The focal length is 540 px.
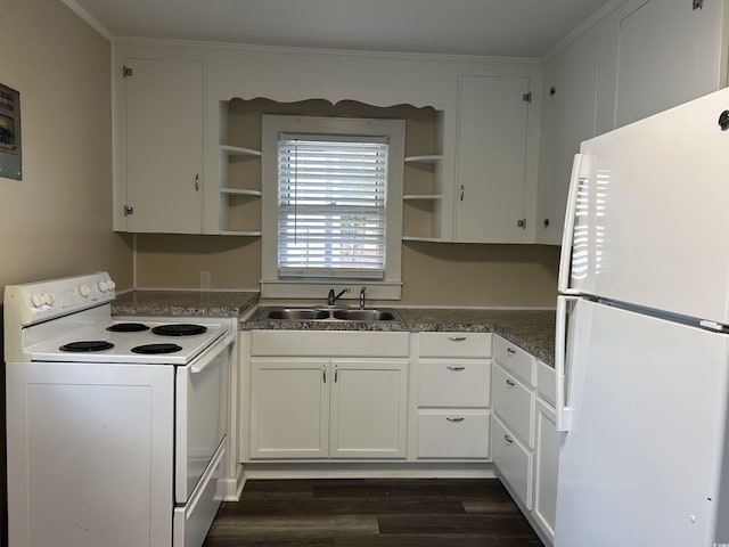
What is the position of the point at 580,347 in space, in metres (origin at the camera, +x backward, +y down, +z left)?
(-1.57, 0.21, -0.63)

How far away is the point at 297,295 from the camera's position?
3.41 meters

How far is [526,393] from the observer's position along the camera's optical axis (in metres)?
2.42

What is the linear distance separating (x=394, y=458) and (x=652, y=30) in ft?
7.64

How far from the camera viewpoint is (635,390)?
1.29 meters

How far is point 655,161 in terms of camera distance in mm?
1248

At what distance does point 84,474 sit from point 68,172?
1.36 meters

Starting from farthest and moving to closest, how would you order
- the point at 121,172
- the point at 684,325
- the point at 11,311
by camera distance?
the point at 121,172 → the point at 11,311 → the point at 684,325

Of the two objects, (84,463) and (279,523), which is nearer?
(84,463)

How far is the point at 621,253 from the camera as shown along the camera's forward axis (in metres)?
1.37

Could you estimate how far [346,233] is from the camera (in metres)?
3.43

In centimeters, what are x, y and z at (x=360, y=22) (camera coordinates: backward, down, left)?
(-262, -122, 2)

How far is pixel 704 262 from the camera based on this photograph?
1.07 m

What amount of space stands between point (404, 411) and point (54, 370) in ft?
5.62

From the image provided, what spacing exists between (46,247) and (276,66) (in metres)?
1.55

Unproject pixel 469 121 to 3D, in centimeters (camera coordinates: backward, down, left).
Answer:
(-313, -89, -61)

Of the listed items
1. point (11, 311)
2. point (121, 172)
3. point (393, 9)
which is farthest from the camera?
point (121, 172)

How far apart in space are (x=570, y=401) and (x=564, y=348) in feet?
0.53

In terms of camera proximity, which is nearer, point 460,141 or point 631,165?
point 631,165

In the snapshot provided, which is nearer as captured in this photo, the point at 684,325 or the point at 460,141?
the point at 684,325

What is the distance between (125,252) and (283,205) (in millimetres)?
987

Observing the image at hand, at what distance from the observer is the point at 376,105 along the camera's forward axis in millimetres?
3102

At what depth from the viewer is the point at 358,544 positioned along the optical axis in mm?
2350
